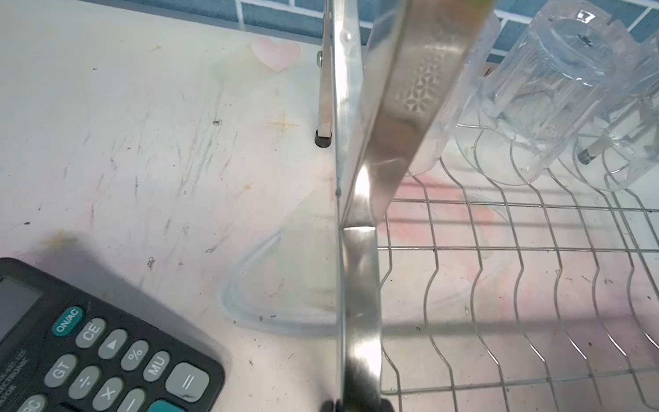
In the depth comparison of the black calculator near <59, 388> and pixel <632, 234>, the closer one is the black calculator near <59, 388>.
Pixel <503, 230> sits 27.0 cm from the camera.
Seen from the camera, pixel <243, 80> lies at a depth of 32.9 cm.
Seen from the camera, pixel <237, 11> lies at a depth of 38.6 cm.
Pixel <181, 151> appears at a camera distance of 28.1 cm.
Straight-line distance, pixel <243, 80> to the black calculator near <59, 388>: 27.4 cm.
